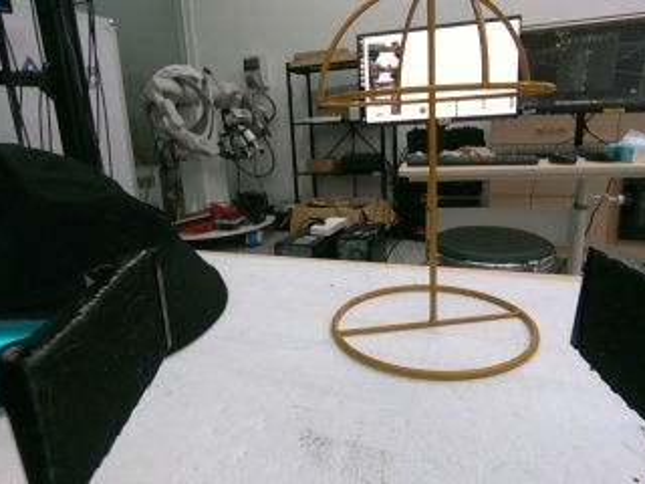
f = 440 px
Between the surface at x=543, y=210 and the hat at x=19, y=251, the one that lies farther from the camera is the surface at x=543, y=210.
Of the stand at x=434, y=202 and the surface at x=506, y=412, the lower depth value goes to the surface at x=506, y=412.
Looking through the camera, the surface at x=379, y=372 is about 29.2cm away.
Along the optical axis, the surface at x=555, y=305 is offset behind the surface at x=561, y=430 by 15.0cm.
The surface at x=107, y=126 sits 203.4cm from the camera.
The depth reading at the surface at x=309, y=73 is 332.6cm.
